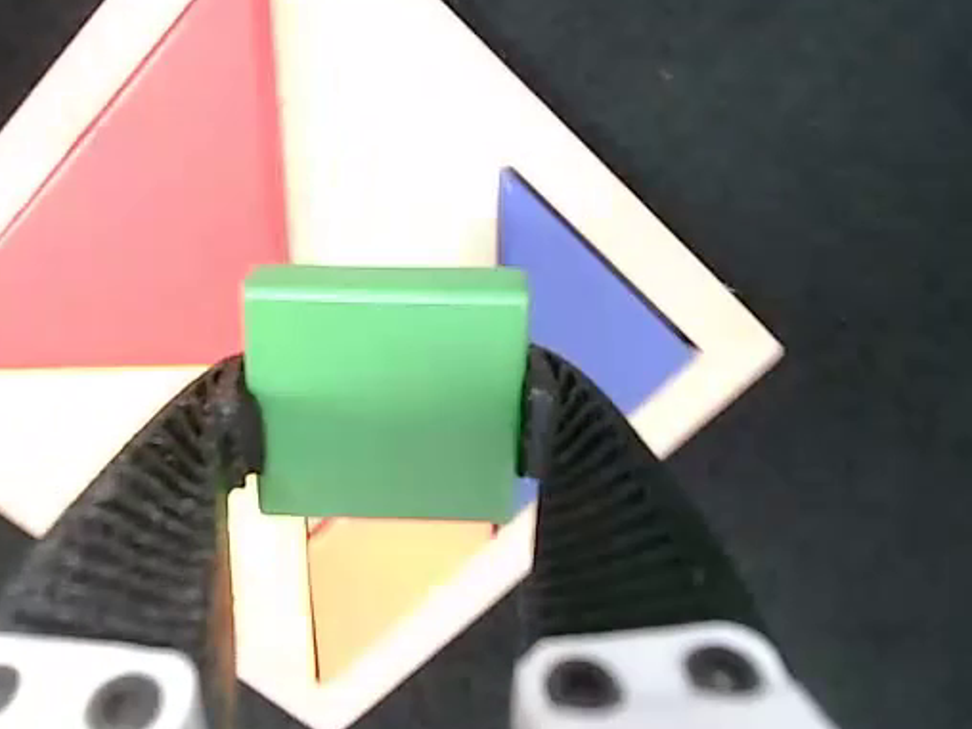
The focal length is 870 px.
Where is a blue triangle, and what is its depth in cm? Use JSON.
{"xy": [584, 289], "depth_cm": 16.0}
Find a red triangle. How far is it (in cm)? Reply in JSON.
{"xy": [132, 230], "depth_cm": 15.3}
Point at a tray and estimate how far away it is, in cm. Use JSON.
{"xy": [389, 125], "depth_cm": 15.0}
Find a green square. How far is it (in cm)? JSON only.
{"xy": [385, 374], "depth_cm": 12.2}
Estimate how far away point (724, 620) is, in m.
0.082
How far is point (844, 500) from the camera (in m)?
0.180
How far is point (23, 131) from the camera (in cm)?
14.6
